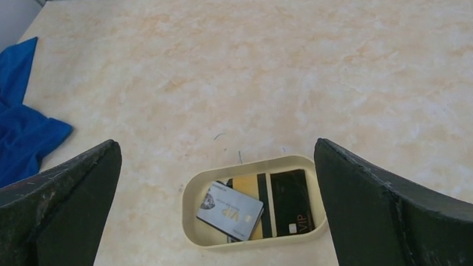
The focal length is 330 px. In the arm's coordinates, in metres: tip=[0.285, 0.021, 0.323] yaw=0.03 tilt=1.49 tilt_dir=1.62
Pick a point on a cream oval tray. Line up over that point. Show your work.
Cream oval tray: pixel (205, 237)
Where the gripper would land: (300, 260)
Gap right in the picture ≈ -0.125 m
Gap up in the picture ≈ 0.037 m
Picture right, in the arm's axes = (cos(yaw), sin(yaw)) = (cos(0.03), sin(0.03)) = (1.000, 0.030)
Picture up, in the arm's axes = (-sin(yaw), cos(yaw)) = (-0.030, 1.000)
Move = gap right × picture right + gap up × picture up = -0.125 × (1.000, 0.030) + 0.037 × (-0.030, 1.000) = (-0.126, 0.033) m
Target = tip + move = (0.285, 0.021) + (-0.126, 0.033) = (0.159, 0.054) m
Length of the move = √((-0.126)² + 0.033²) = 0.130 m
Lined up to begin with (within 0.02 m)? 0.130 ≥ 0.02, so no
